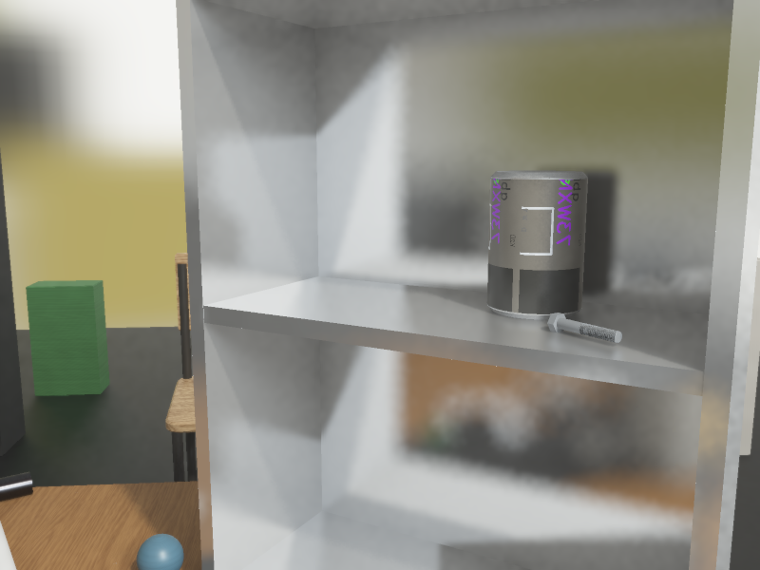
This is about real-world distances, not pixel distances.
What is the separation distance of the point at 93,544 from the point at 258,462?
0.22 m

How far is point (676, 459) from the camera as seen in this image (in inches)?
23.90

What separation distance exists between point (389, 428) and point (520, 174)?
314mm

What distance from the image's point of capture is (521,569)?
27.10 inches

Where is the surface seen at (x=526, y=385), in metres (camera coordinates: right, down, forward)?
(0.131, 0.090, 0.662)

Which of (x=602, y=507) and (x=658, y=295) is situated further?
(x=602, y=507)

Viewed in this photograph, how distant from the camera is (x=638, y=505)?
629mm

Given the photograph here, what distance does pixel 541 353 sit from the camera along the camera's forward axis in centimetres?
47.3

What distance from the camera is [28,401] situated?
137.05 inches

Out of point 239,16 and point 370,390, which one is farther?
point 370,390

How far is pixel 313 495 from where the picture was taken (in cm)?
78.5

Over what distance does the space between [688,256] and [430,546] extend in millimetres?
370

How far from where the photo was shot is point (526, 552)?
2.256 feet

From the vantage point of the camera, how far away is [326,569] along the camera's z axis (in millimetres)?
688

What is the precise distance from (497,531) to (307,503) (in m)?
0.20

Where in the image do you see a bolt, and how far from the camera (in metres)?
(582, 329), 0.500 metres

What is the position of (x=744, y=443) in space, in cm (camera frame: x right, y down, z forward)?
(139.9, 60.7, 284.0)

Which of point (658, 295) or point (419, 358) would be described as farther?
point (419, 358)
